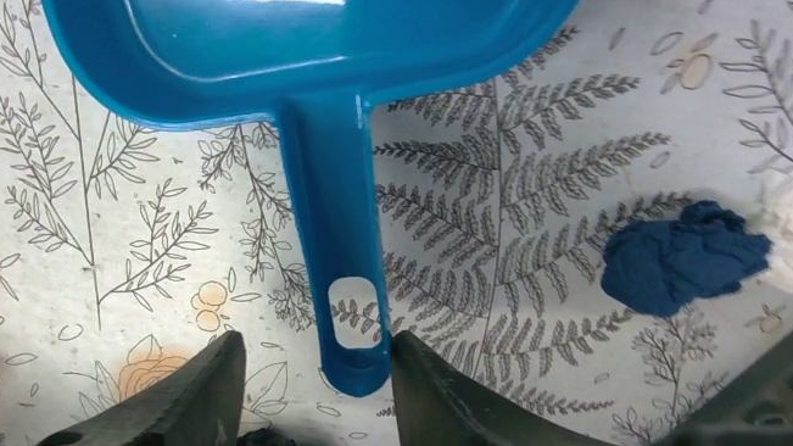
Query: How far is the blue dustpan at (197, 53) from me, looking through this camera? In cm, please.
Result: 13.0 cm
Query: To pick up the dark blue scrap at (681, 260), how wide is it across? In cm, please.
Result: 2.0 cm
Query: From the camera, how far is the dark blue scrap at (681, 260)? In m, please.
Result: 0.122 m
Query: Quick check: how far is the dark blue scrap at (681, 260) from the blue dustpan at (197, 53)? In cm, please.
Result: 12.6 cm
